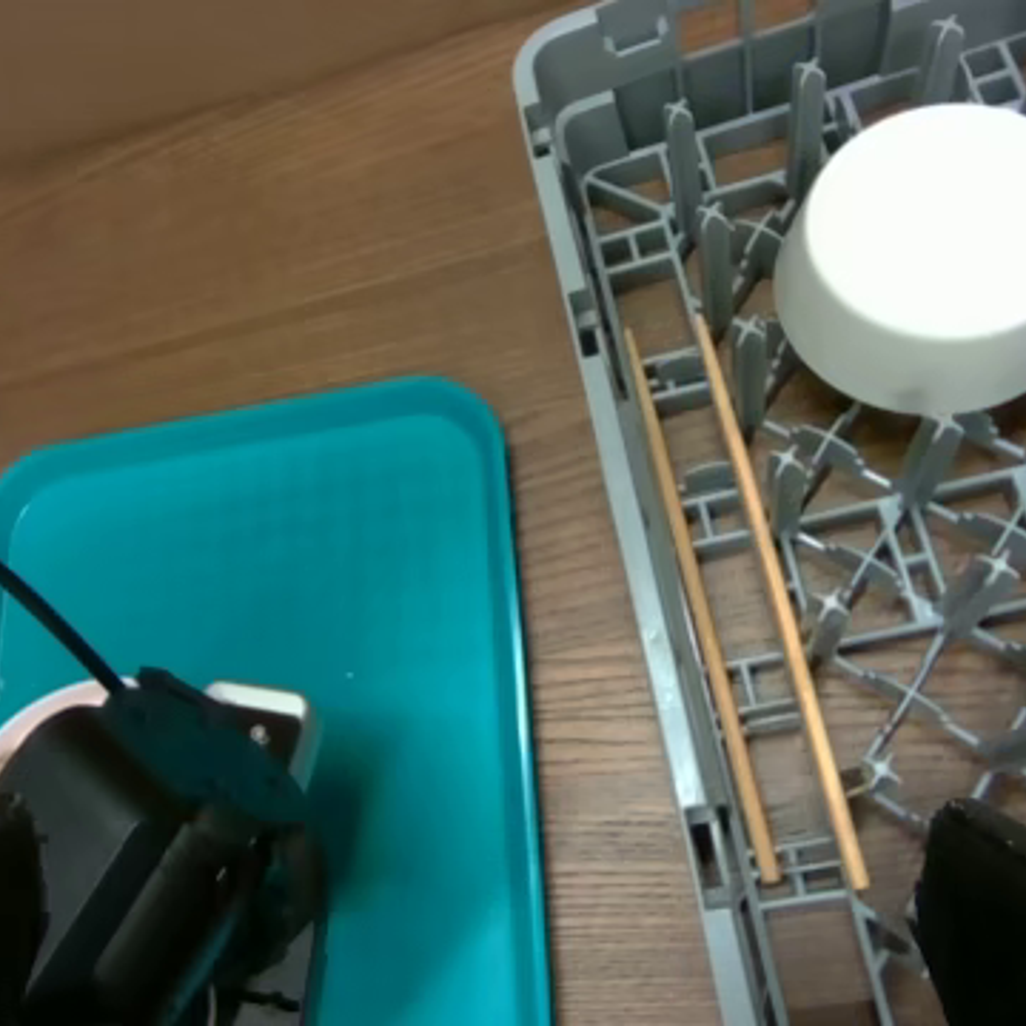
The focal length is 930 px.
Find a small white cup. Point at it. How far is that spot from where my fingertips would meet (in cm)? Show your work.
Where the fingertips would meet: pixel (477, 849), depth ≈ 9.5 cm
Small white cup: pixel (939, 255), depth ≈ 32.6 cm
Ahead = object depth − fingertip depth = 32.6 − 9.5 = 23.1 cm
Right of the fingertips ≈ 16.3 cm
Down from the fingertips ≈ -12.5 cm
Straight-line distance = √(ahead² + right² + down²) = √(23.1² + 16.3² + (-12.5)²) = 30.9 cm
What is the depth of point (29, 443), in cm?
54.2
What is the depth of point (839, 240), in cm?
33.7
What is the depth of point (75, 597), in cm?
49.3
